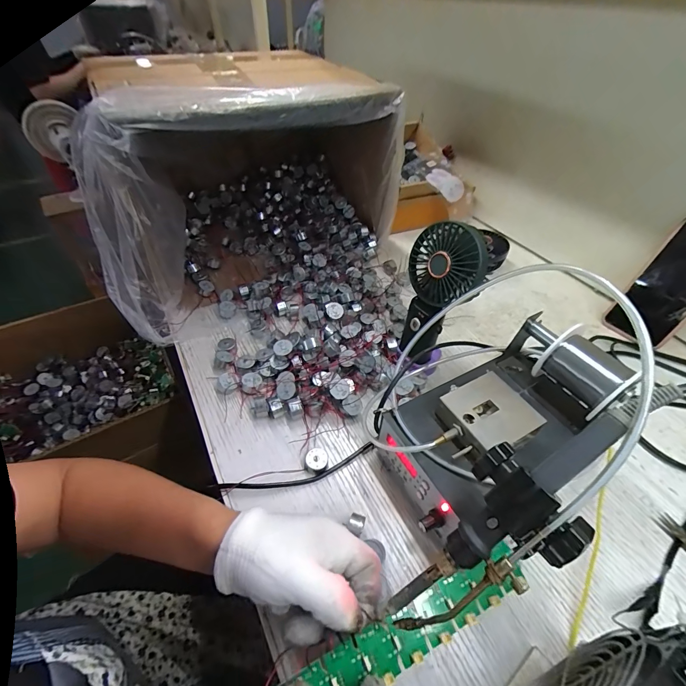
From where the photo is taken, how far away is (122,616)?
0.395 meters

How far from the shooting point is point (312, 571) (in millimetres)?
225

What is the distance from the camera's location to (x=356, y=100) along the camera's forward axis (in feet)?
1.367

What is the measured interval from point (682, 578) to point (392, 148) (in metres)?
0.561

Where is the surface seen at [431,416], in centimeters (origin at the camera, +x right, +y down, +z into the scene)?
(8.4, 7.0, 32.5)

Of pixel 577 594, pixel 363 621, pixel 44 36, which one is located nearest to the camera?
pixel 363 621

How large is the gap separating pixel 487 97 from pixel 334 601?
0.801m

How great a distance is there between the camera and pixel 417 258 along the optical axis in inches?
15.50

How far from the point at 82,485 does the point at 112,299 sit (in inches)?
8.70

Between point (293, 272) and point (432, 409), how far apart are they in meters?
0.318

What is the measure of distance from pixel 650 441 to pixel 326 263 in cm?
48.3

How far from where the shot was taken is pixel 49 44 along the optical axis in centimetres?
111.1

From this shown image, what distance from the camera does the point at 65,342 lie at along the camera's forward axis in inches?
24.76

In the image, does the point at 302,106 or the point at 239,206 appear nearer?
the point at 302,106

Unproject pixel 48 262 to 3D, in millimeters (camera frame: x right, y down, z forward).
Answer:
(-1189, -325, 1391)

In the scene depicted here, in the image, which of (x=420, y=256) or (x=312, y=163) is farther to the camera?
(x=312, y=163)

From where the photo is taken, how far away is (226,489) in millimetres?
332

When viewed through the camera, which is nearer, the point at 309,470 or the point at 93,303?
the point at 309,470

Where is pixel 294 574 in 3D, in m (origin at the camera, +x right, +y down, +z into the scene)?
(-0.031, 0.149, 0.221)

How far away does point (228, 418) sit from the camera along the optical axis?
38.9cm

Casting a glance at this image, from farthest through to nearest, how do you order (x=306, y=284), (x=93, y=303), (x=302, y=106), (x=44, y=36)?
(x=44, y=36), (x=93, y=303), (x=306, y=284), (x=302, y=106)

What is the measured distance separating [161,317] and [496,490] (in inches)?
17.40

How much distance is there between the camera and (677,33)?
16.38 inches
